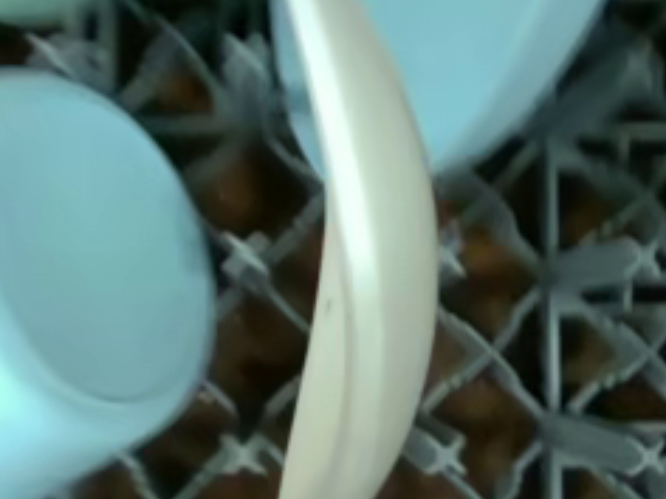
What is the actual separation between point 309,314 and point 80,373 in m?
0.116

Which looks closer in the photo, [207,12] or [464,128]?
[464,128]

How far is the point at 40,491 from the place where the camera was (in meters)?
0.229

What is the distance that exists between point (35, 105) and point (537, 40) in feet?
0.389

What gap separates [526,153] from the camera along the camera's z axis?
0.326 m

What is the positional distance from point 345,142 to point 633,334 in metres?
0.260

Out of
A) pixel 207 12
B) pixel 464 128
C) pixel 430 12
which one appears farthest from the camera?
pixel 207 12

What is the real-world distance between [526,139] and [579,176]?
0.023 metres

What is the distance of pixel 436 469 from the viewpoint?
312 millimetres

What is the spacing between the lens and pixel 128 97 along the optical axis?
1.040ft

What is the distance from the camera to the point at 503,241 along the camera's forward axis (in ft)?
1.056

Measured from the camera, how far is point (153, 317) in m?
0.234

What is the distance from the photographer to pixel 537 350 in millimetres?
322

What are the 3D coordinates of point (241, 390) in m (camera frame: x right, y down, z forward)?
(-0.032, 0.049, 0.315)

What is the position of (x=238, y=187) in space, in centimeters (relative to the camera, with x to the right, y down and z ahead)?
(-3.3, -2.2, 31.9)

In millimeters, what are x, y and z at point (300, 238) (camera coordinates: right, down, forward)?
(-11, -4, 317)

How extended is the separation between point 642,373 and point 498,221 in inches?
2.87

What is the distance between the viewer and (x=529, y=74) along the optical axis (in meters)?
0.179

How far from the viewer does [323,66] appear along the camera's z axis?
0.264 feet

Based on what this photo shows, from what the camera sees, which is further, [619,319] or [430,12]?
[619,319]

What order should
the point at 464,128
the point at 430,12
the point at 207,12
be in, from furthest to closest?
the point at 207,12 → the point at 430,12 → the point at 464,128

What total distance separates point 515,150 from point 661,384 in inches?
3.76
